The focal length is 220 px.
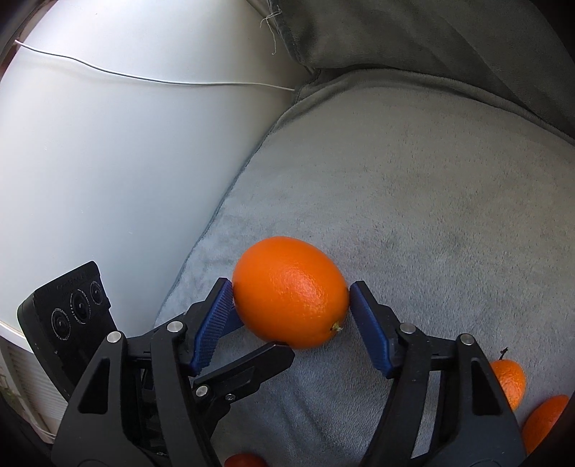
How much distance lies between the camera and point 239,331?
0.159m

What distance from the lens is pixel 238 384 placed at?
0.265 ft

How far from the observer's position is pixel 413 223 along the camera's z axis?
121 mm

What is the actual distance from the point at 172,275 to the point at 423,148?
0.307 m

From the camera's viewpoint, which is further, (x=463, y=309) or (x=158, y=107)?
(x=158, y=107)

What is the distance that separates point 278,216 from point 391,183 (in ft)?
0.316

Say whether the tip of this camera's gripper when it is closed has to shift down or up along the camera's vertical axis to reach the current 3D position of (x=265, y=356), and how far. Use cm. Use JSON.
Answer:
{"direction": "down", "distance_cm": 2.4}

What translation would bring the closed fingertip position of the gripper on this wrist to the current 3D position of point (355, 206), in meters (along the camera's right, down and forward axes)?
(0.046, -0.051, 0.021)

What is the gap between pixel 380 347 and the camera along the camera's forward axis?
0.222ft

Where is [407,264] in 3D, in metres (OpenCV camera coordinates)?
(0.069, 0.022, 0.114)

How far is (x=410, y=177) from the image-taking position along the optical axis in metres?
0.133

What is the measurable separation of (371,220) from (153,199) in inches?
8.63

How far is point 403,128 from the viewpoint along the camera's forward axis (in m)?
0.150

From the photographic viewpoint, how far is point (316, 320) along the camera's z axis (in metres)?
0.096

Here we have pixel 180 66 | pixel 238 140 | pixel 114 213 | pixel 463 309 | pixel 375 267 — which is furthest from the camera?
pixel 238 140

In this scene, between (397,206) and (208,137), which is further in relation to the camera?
(208,137)

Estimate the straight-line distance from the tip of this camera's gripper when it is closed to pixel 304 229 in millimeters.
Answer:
53

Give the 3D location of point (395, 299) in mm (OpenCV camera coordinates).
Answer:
(60, 41, 110)

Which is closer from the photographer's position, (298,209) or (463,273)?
(463,273)

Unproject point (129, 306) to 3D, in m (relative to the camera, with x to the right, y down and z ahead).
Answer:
(-0.218, 0.110, 0.232)

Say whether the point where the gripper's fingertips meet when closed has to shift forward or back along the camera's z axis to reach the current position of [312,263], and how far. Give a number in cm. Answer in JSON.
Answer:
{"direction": "back", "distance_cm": 2.0}

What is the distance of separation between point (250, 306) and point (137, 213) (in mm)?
188

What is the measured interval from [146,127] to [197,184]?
0.301ft

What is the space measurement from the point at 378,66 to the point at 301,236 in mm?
190

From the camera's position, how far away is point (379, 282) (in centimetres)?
12.0

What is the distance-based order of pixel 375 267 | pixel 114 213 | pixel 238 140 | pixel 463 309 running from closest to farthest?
pixel 463 309 → pixel 375 267 → pixel 114 213 → pixel 238 140

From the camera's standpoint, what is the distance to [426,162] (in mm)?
129
